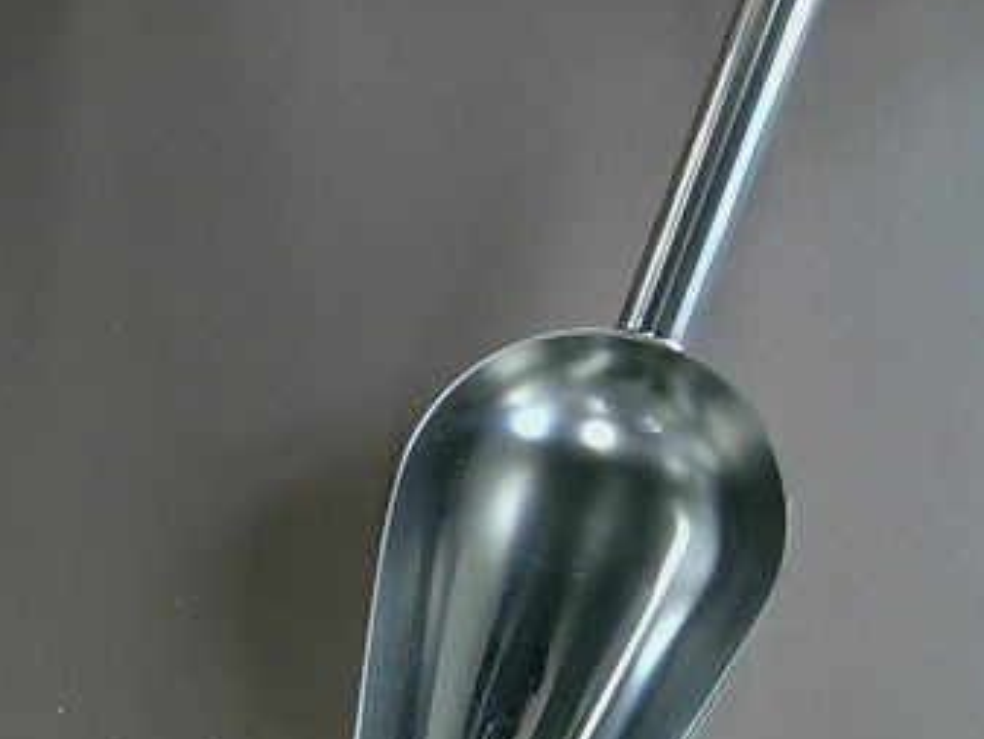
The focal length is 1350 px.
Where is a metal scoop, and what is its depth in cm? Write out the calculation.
Pixel: (585, 506)
Edge pixels: (502, 349), (784, 490)
Size in pixels = sqrt((784 - 502)^2 + (490 - 349)^2) = 315 px
Physical size: about 7.6 cm
Depth = focal length * physical size / size in pixels = 1350 * 7.6 / 315 = 32.6 cm
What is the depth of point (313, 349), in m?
0.370
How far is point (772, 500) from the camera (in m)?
0.324
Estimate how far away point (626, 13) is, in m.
0.369
